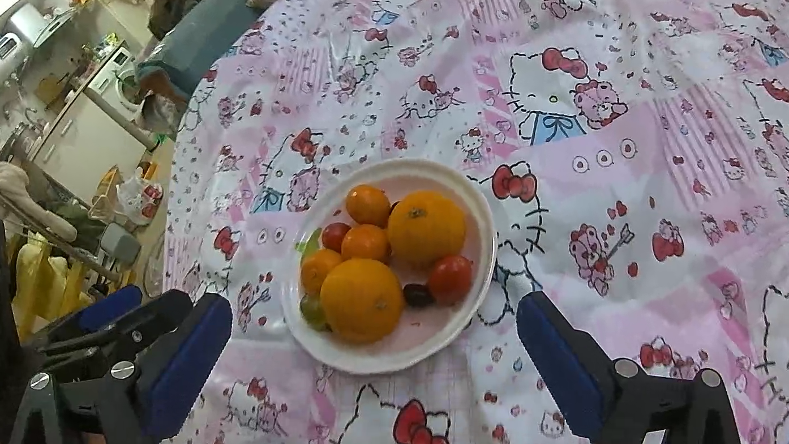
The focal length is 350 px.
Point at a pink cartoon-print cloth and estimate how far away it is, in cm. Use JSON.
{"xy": [637, 97], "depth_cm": 23.2}
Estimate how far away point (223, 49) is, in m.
0.62
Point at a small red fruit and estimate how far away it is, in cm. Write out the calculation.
Pixel: (449, 284)
Endpoints: (438, 304), (462, 256)
Apparent size = √((462 - 438)² + (304 - 256)²) = 54 px
True size ≈ 4.0 cm
Depth = focal length × true size / apparent size = 350 × 4.0 / 54 = 25.9 cm
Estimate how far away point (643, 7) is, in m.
0.27
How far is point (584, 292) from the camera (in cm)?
20.9
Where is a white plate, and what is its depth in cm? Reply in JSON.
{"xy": [423, 332], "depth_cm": 25.0}
